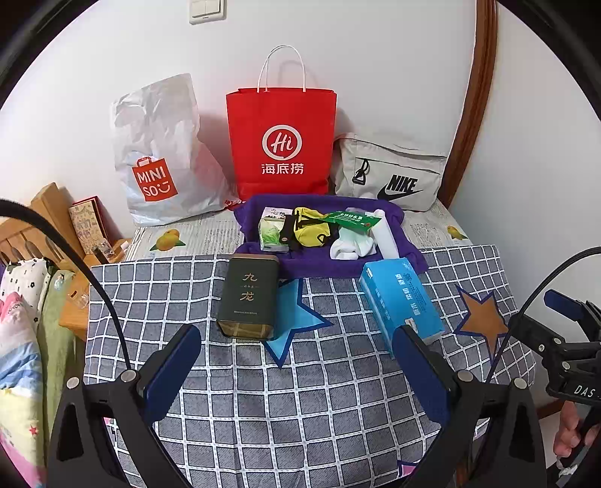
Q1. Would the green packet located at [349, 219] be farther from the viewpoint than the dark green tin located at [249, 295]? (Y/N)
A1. Y

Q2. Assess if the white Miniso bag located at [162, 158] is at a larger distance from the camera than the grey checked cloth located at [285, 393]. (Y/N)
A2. Y

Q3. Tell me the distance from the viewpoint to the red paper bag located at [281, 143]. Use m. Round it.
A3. Maybe 0.45 m.

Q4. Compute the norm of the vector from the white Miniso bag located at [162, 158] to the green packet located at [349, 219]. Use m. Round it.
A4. Roughly 0.38 m.

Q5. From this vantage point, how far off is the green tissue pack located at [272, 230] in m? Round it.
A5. That's 0.43 m.

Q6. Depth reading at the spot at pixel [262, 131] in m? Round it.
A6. It's about 0.43 m away.

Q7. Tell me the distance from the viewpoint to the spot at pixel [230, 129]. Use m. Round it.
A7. It's 0.42 m away.

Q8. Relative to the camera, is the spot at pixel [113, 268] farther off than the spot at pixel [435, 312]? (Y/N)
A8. Y

